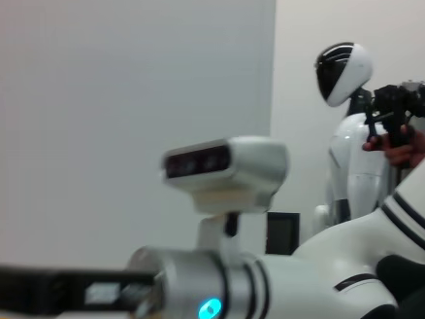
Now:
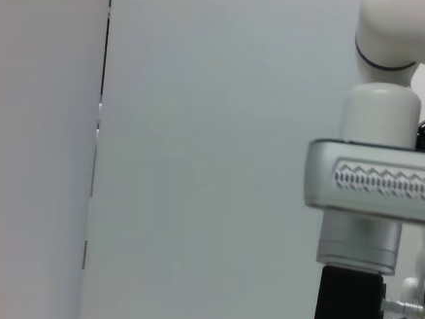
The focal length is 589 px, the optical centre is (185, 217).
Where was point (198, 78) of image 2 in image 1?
[84, 10]
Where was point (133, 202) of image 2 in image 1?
[25, 151]
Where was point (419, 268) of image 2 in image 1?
[329, 196]
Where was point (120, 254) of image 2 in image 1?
[17, 208]
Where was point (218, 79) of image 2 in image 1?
[106, 10]
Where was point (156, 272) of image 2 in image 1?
[58, 224]
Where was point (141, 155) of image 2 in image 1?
[29, 99]
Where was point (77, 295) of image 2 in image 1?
out of view
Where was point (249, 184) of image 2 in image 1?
[148, 124]
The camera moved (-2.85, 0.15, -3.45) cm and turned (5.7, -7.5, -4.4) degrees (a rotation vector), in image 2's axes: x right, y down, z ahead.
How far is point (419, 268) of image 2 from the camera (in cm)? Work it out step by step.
In image 1: (329, 196)
Lens distortion: small
Corrected for the turn = (329, 196) rotated by (-5.7, 7.5, 4.4) degrees = (413, 270)
Shift in x = 413 − 419 = -6 px, too small to triangulate
Estimated depth ≈ 211.1 cm
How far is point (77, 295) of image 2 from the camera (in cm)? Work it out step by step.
In image 1: out of view, so can't triangulate
Estimated depth ≈ 89.0 cm
